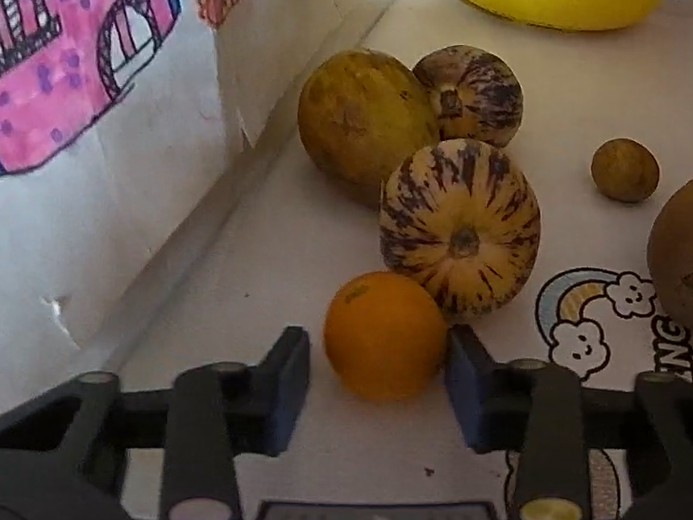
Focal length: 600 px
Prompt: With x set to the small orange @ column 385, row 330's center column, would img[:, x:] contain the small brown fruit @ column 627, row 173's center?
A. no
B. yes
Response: B.

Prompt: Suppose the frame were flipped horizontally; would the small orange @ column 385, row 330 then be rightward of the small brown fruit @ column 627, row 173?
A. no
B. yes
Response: B.

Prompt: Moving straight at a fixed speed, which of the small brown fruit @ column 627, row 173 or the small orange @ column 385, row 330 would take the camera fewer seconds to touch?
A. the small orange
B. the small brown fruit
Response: A.

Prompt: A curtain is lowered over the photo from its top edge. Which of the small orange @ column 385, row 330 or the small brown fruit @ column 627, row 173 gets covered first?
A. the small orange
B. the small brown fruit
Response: B.

